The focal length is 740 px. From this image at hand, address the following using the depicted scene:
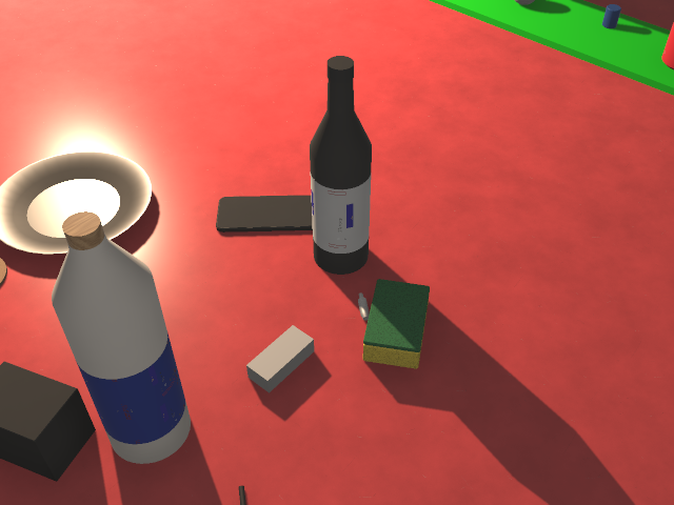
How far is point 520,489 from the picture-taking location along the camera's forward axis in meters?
0.781

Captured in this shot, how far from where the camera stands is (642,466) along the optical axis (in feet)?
2.616

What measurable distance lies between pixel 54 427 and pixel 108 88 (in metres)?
0.742

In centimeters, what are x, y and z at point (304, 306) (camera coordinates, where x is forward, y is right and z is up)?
(96.6, -4.1, -7.0)

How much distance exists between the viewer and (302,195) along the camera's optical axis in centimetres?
111.1

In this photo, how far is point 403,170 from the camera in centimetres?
116.4

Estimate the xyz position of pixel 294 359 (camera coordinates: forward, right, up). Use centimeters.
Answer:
(88.2, -5.0, -12.7)

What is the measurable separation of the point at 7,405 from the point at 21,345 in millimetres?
170

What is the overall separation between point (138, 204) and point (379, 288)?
1.278 feet

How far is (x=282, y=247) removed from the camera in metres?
1.043

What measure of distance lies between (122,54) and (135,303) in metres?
0.893

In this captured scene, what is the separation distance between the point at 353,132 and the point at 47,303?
455mm

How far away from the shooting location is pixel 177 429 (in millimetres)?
802

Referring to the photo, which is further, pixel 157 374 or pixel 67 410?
pixel 67 410

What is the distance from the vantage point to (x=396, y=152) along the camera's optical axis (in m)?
1.198

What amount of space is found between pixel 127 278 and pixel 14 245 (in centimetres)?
44.8

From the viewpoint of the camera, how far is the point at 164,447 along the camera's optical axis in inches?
31.53

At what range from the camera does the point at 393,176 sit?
3.788ft

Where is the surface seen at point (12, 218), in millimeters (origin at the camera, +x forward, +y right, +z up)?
(1073, -459, 48)
